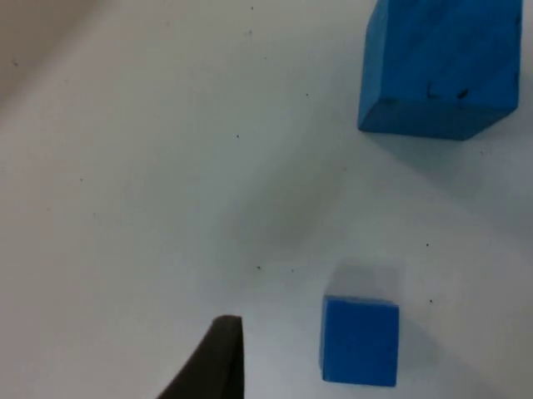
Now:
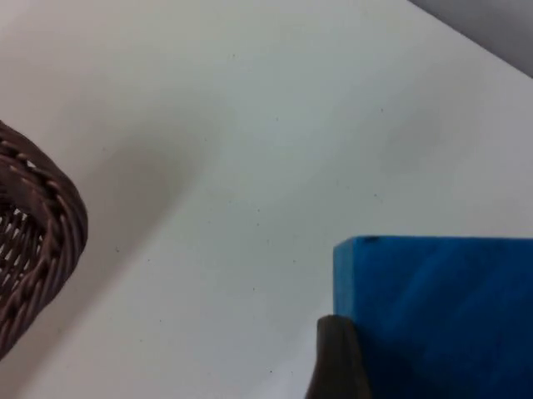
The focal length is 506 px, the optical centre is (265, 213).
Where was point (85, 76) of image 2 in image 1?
out of view
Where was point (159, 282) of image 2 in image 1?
[70, 124]
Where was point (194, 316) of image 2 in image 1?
[127, 182]
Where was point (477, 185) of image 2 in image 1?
out of view
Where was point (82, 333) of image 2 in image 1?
out of view
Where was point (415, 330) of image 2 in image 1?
moved
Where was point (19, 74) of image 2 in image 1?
out of view
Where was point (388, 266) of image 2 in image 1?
moved
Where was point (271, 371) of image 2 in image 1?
[249, 275]
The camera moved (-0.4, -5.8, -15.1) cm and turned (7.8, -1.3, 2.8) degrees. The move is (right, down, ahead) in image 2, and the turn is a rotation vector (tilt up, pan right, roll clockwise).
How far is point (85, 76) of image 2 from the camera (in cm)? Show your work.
Same point in image 1: out of view, so can't triangulate
Estimated depth ≈ 43.1 cm
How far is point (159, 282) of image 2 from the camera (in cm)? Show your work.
Same point in image 1: (70, 124)
Lens distortion: small
Corrected for the turn = (70, 124) rotated by (-7.8, 1.3, -2.8) degrees = (83, 203)
Parallax in y = 203 - 282 = -79 px
Pixels from centre = 203 - 213 = -10 px
Depth = (focal length × move down - pixels from centre × move ahead) / parallax = (506 × (-5.8) - (-10) × (-15.1)) / (-79) = (-2934.8 - 151) / (-79) = -3085.8 / (-79) = 39.1 cm
